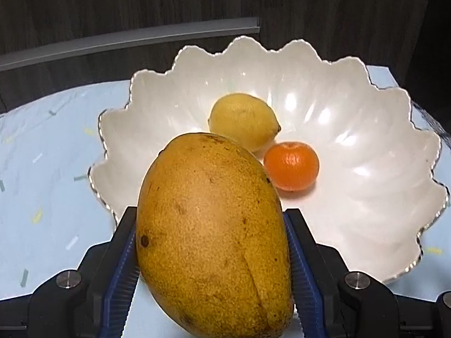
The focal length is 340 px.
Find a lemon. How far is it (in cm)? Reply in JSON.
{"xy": [242, 119], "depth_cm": 28.8}
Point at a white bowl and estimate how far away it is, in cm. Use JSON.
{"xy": [374, 196], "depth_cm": 27.1}
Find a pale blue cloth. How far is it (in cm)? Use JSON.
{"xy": [17, 216], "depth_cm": 27.3}
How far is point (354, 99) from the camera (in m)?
0.322
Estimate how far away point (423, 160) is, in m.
0.244
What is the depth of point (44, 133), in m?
0.354
